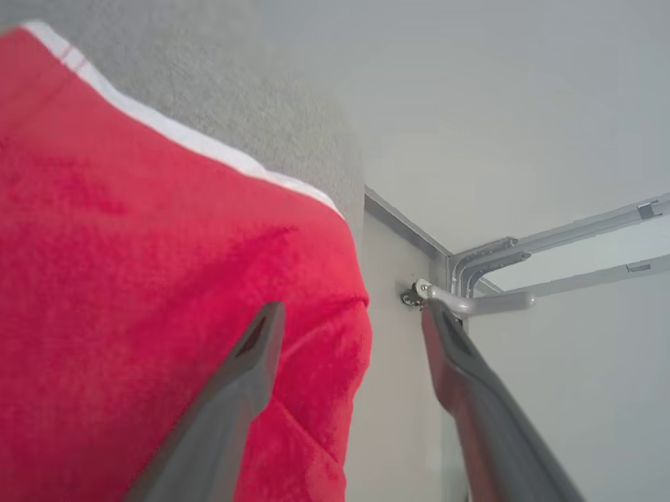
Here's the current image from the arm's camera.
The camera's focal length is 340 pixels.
Of pixel column 602, row 75 and pixel column 314, row 356, which one is farther from the camera?
pixel column 602, row 75
Of pixel column 282, row 409 and pixel column 664, row 360, which one is farther from the camera?
pixel column 664, row 360
Of pixel column 475, row 288 and pixel column 398, row 55, which one is farther from the camera?
pixel column 475, row 288
How far apart, point to point, are pixel column 314, row 356 and pixel column 248, row 378 in mm? Number only.
46
